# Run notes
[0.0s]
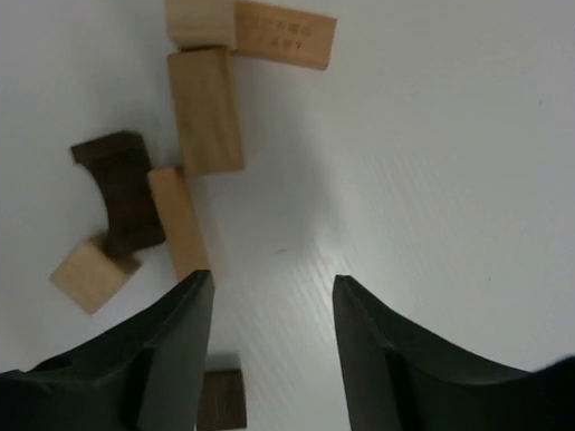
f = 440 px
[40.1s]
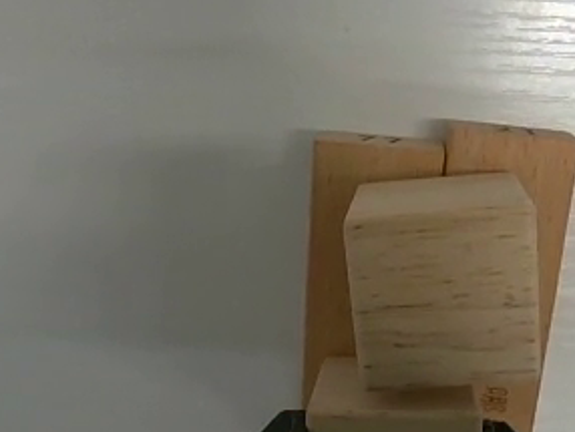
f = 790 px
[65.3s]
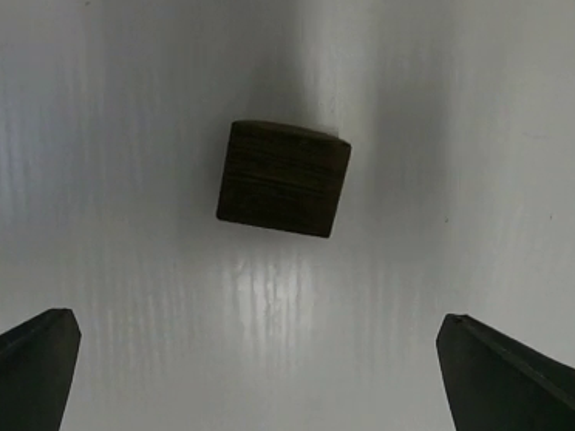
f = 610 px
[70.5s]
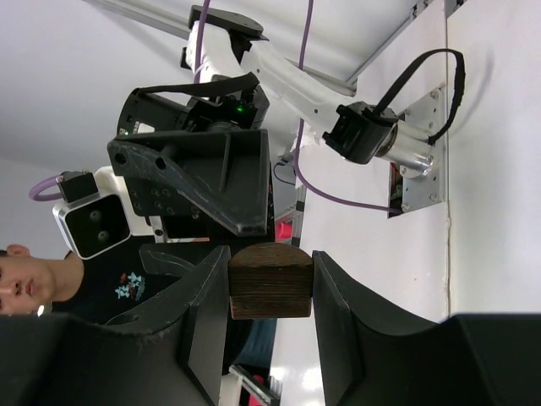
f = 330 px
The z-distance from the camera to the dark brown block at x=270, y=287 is 136 mm.
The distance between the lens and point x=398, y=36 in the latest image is 694 mm.
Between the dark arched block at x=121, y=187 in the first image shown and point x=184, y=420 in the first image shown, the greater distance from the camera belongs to the dark arched block at x=121, y=187 in the first image shown.
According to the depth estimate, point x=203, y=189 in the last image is 177 mm from the camera.
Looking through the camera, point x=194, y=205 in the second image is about 171 mm away.
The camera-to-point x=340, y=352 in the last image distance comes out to 83 mm.
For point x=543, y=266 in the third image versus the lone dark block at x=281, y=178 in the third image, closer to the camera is the lone dark block at x=281, y=178 in the third image.
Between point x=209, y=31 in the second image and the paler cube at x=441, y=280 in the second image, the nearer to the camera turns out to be the paler cube at x=441, y=280 in the second image.
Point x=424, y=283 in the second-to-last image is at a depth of 209 mm.
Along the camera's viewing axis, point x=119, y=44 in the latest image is 935 mm out.
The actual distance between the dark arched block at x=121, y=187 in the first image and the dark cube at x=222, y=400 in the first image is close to 129 mm.
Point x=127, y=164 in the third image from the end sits 171 mm from the camera.
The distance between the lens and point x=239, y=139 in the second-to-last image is 175 mm.
